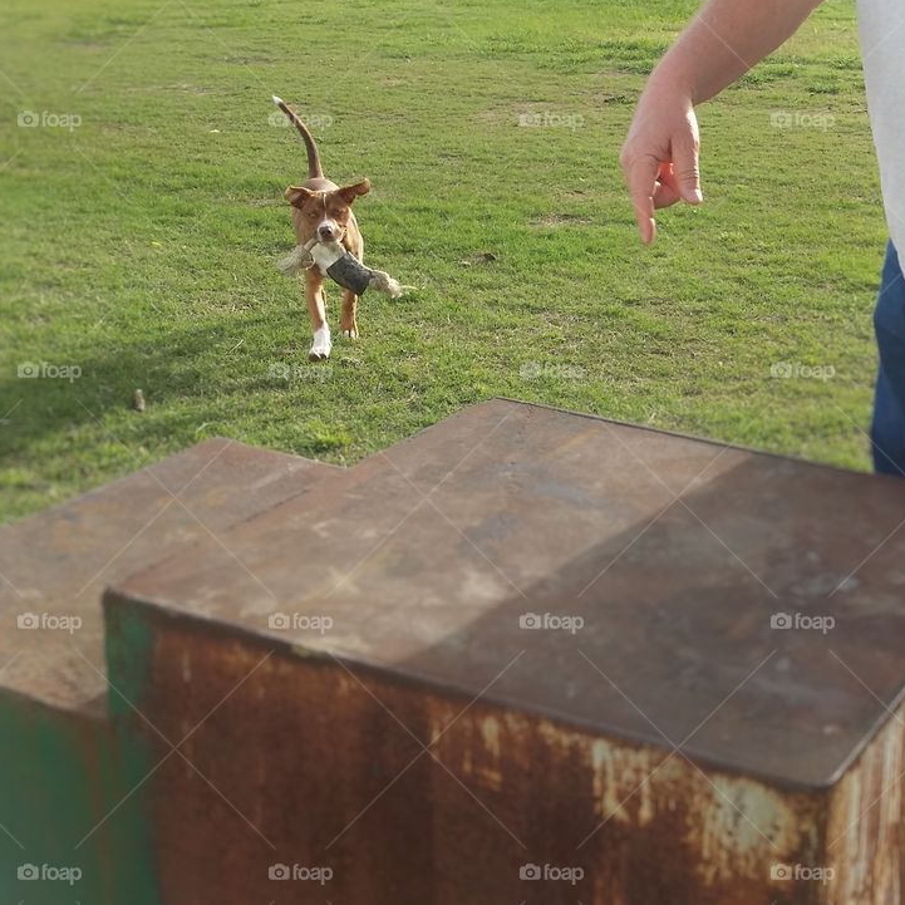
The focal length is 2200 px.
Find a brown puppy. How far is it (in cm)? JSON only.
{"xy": [323, 227], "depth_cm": 446.3}
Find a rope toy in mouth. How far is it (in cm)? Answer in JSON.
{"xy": [339, 267], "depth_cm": 453.6}
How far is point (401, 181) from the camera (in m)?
5.46
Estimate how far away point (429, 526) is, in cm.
260.8
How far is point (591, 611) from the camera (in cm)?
245.5
